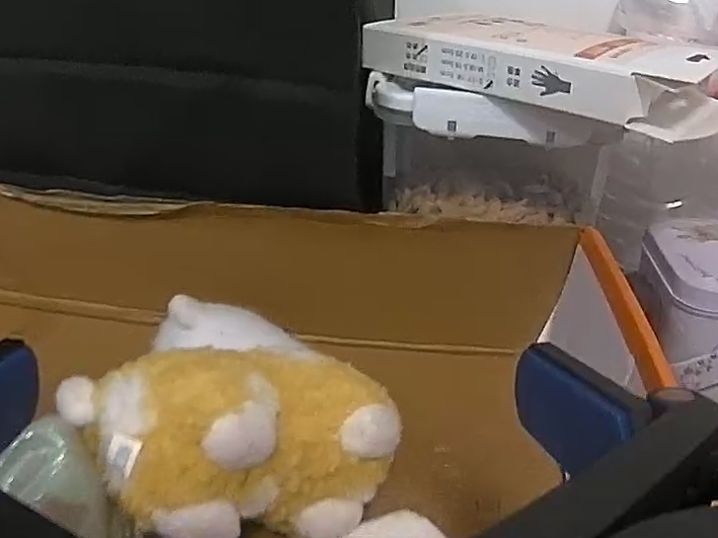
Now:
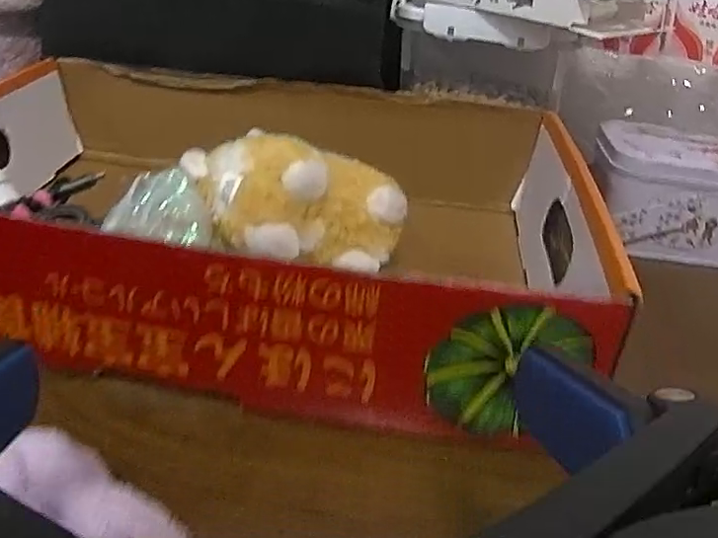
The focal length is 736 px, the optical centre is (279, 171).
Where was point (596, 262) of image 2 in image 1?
out of view
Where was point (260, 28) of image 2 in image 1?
[189, 127]
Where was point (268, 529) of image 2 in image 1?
out of view
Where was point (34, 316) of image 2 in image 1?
out of view
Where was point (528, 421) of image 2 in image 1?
on the gripper
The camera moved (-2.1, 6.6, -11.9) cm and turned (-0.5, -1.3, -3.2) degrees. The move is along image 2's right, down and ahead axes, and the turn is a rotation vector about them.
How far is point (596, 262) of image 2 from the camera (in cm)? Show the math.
Match in image 1: out of view, so can't triangulate
Depth by eye ≈ 26.7 cm
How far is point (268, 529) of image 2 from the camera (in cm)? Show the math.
Match in image 1: out of view, so can't triangulate
Depth by eye ≈ 21.3 cm
